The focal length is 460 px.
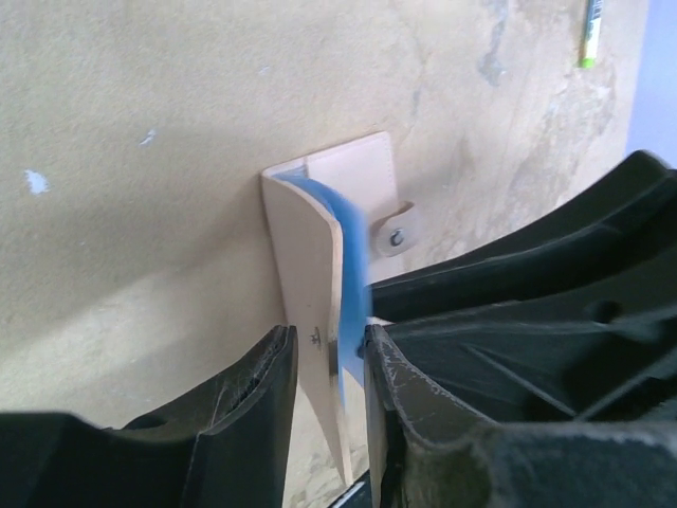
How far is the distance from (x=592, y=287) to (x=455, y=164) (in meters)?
0.165

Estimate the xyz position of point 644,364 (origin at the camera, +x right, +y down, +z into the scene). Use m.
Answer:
(0.098, 0.035, 0.141)

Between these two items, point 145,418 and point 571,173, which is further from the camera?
point 571,173

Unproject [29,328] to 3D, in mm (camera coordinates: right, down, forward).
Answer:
(-98, 24, 146)

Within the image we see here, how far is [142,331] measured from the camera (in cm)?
17.2

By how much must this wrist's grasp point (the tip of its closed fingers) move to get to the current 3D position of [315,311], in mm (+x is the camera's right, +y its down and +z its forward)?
(-5, -6, 10)

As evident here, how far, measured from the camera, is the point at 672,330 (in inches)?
5.34

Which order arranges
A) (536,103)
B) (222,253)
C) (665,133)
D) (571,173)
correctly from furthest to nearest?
(665,133), (571,173), (536,103), (222,253)

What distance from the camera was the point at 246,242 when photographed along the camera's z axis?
0.196 metres

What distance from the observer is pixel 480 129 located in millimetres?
307

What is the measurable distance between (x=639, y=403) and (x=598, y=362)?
0.84 inches

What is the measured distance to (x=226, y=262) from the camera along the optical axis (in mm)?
191

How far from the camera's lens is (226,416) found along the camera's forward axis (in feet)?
0.244

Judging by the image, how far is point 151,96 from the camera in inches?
6.12

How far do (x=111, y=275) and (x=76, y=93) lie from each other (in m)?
0.060

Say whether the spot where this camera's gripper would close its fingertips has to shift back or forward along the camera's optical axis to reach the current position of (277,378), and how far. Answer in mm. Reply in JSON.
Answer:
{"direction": "back", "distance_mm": 47}

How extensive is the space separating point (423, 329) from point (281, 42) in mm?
127

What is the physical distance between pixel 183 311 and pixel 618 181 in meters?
0.172

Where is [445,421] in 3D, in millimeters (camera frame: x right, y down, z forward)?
(17, 27, 72)

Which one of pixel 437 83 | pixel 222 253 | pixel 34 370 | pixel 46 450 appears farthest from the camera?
pixel 437 83

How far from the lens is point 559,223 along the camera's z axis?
16.7 centimetres

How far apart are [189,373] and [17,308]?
70 millimetres

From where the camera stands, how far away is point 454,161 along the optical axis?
293 mm

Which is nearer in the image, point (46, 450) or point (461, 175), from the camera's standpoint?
point (46, 450)

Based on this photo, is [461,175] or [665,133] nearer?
[461,175]

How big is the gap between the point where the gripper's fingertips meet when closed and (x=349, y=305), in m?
0.012

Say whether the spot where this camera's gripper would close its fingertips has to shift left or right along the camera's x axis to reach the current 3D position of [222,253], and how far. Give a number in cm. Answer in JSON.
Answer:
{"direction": "left", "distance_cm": 4.5}
